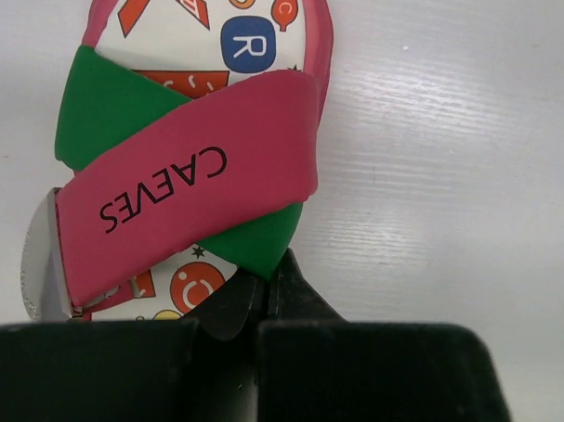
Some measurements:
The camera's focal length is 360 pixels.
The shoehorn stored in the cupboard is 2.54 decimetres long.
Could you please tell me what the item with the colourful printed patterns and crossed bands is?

A slipper or sandal

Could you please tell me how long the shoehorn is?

2.54 decimetres

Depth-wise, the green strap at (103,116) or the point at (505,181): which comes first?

the green strap at (103,116)

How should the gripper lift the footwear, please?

Grip a strap firmly and lift gently

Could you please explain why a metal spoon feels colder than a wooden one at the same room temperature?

Metal conducts heat away from your hand faster than wood does.

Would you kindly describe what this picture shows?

A black gripper is at the green strap of a slipper with crossed red and green straps and a printed insole, lying on a pale, shiny surface.

